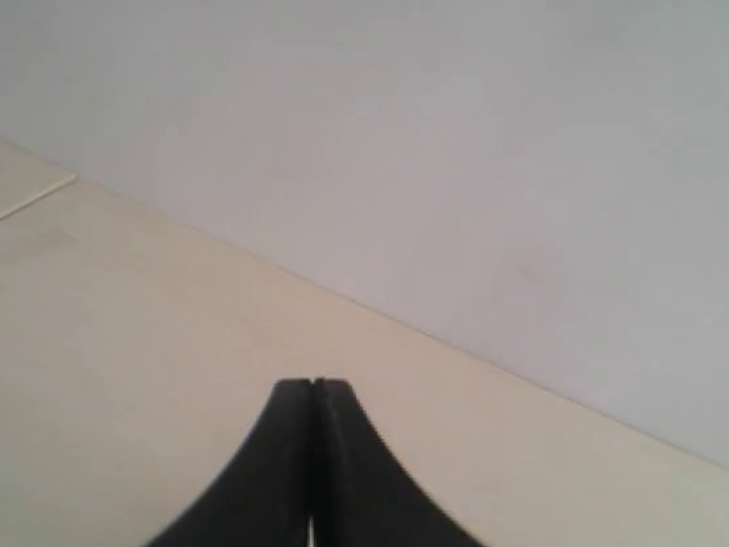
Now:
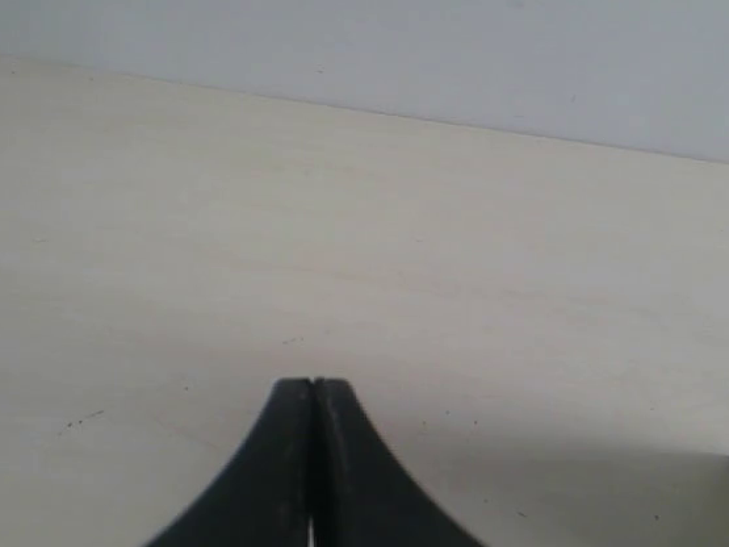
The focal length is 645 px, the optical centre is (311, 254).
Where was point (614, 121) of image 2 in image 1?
[584, 385]
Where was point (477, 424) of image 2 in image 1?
out of view
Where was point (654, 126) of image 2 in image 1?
[618, 399]
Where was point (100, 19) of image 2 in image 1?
[182, 180]
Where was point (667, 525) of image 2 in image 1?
out of view
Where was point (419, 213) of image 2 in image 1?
[395, 431]
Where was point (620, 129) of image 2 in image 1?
[588, 393]
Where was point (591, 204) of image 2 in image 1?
[544, 461]
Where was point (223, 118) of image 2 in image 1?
[256, 291]
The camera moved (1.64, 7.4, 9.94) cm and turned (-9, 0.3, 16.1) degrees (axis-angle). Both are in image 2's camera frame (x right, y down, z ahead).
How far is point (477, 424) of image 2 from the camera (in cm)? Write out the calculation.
In image 1: out of view, so can't triangulate
Depth by eye ≈ 35.0 cm
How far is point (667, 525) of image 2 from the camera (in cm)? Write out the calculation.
In image 1: out of view, so can't triangulate
Depth by eye ≈ 31.4 cm
